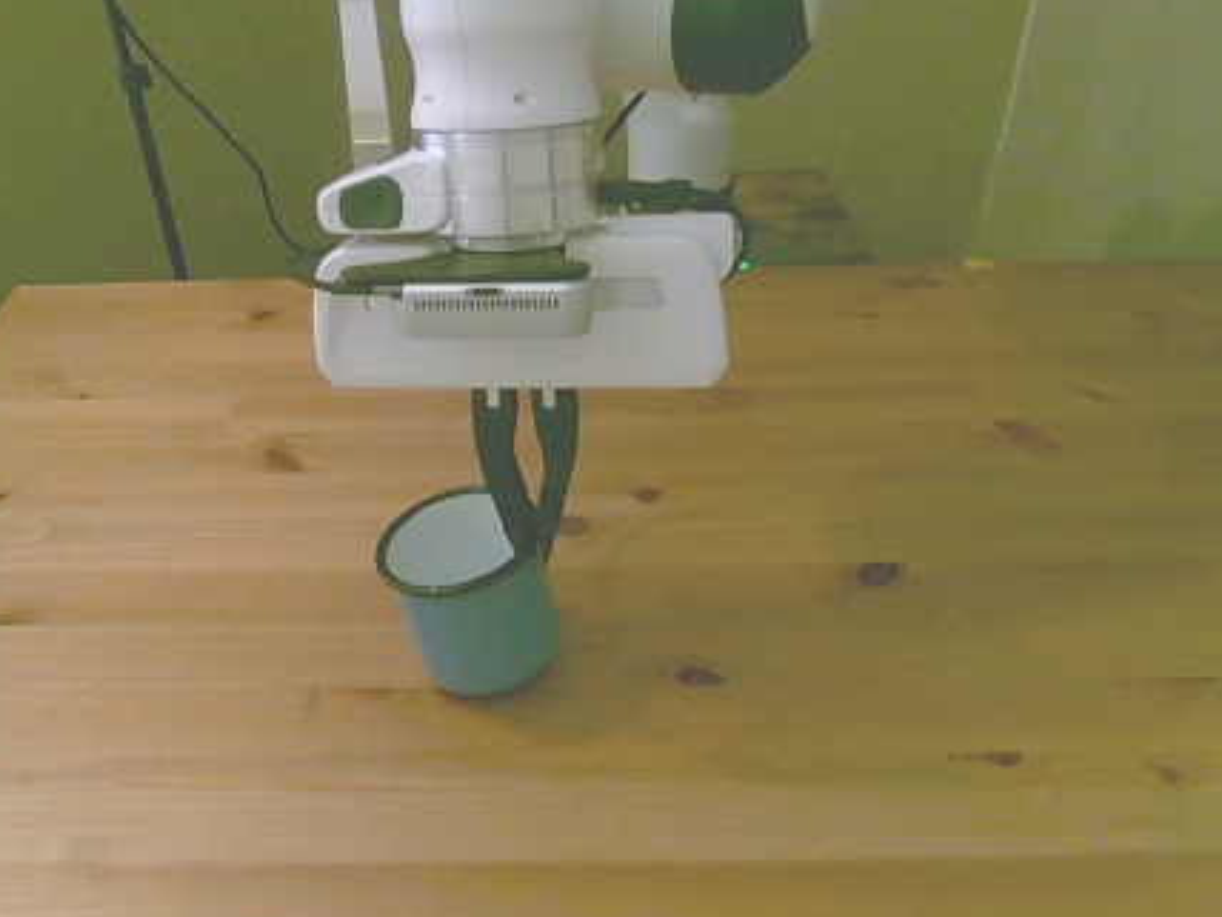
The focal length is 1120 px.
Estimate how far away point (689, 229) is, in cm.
49.8
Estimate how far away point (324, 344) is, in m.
0.54
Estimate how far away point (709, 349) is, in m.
0.51
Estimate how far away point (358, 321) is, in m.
0.54
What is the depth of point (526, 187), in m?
0.48
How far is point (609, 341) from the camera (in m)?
0.52
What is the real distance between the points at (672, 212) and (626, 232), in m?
0.03
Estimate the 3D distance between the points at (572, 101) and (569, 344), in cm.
11.2
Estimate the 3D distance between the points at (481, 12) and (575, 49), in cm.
4.6
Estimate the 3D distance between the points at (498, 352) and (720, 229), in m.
0.12
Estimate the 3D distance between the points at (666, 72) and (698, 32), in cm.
3.0
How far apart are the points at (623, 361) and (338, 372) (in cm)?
14.0
